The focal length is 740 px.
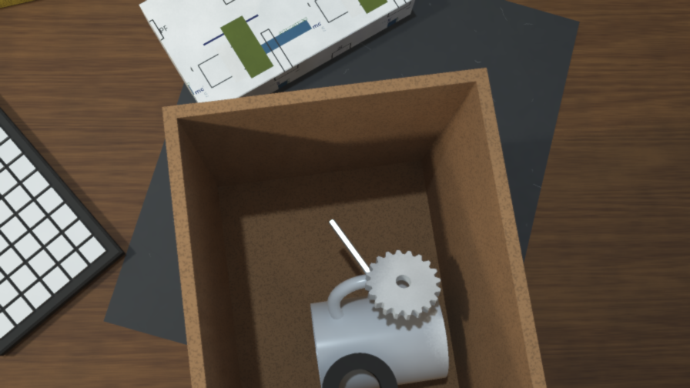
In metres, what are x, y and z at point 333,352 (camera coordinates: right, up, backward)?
(-0.009, -0.120, -0.560)

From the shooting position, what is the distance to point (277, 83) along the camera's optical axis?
660 millimetres

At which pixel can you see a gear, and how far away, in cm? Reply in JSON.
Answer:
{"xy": [397, 296], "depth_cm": 52.7}

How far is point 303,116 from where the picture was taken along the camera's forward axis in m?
0.476

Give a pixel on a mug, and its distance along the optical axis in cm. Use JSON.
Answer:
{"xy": [378, 337], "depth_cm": 56.4}

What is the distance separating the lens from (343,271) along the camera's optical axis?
25.43 inches

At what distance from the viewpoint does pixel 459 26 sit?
69.7 cm

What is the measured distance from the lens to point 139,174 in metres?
0.655

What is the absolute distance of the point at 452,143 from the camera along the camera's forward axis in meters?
0.539

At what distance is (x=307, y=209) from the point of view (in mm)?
654

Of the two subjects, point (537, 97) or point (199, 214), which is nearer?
point (199, 214)

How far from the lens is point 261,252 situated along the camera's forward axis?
2.115 feet

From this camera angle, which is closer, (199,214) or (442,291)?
(199,214)

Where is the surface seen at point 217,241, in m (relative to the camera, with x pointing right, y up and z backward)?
(-0.102, -0.038, -0.586)

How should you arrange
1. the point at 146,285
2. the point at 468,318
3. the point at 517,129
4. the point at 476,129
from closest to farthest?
the point at 476,129 → the point at 468,318 → the point at 146,285 → the point at 517,129

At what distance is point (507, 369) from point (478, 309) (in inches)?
2.47

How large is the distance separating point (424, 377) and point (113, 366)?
0.862 ft

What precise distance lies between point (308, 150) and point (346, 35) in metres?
0.137

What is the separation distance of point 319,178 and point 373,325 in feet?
0.507
